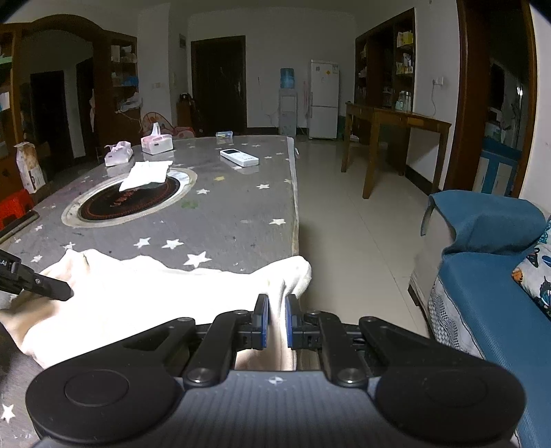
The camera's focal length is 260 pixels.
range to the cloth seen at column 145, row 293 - 19 cm.
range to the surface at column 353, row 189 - 232 cm.
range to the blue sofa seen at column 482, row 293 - 61 cm.
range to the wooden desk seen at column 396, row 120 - 173 cm.
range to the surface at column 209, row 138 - 95 cm.
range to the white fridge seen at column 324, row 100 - 391 cm.
